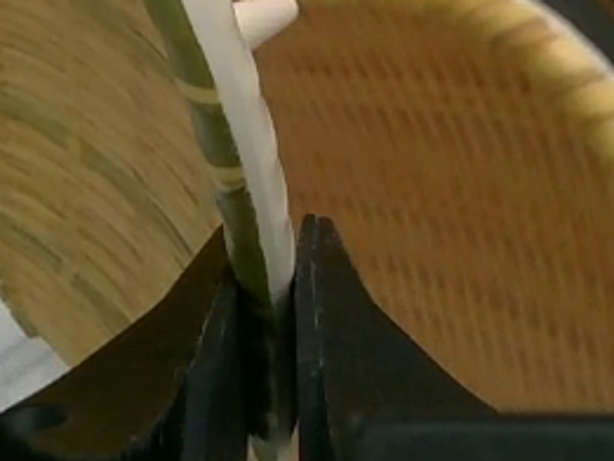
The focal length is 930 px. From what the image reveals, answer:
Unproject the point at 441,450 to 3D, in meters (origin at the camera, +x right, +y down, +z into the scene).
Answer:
(0.005, 0.008, 0.036)

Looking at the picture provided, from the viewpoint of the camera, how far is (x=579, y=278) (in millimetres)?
182

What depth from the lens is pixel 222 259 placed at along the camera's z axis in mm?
128

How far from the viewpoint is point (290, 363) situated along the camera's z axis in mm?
130

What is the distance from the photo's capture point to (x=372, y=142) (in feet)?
0.674

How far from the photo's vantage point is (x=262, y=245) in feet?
0.392

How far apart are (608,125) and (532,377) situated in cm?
7.0

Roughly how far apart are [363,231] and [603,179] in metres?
0.074

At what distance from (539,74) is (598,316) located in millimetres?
51

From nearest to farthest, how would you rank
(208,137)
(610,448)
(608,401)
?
(610,448) < (208,137) < (608,401)

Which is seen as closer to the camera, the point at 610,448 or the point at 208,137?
the point at 610,448

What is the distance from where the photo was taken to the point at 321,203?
0.760 ft

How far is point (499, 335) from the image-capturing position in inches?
8.30

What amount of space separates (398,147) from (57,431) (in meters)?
0.136

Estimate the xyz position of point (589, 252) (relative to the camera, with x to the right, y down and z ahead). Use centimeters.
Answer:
(5.3, 0.4, 17.7)

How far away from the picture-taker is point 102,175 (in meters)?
0.213

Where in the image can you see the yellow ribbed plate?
(3,5)

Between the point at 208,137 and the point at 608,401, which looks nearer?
the point at 208,137
